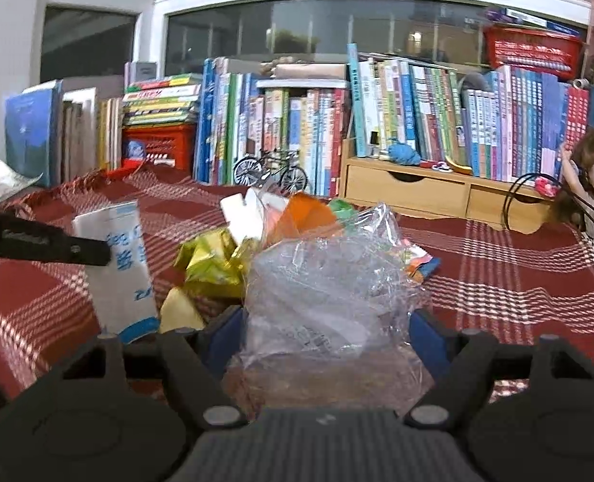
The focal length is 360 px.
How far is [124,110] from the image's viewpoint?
2.733 ft

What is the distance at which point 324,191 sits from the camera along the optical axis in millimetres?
744

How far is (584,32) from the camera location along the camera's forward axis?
51.3cm

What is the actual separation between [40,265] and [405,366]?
450mm

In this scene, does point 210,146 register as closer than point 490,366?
No

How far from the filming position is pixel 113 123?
30.88 inches

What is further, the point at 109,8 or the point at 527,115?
the point at 109,8

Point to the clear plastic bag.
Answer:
[327, 286]

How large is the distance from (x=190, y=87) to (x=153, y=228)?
1.397 feet

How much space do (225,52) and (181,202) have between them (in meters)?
0.68

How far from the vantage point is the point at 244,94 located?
74.8 cm

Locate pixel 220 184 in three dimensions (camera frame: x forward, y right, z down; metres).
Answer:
(0.827, -0.182, -0.132)

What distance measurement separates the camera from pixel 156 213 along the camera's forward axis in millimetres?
569

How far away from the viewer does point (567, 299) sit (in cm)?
33.1

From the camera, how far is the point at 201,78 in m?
0.76

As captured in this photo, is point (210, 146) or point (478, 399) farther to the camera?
point (210, 146)

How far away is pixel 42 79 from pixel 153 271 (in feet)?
2.54

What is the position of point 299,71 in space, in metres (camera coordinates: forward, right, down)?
(0.710, 0.000, -0.366)
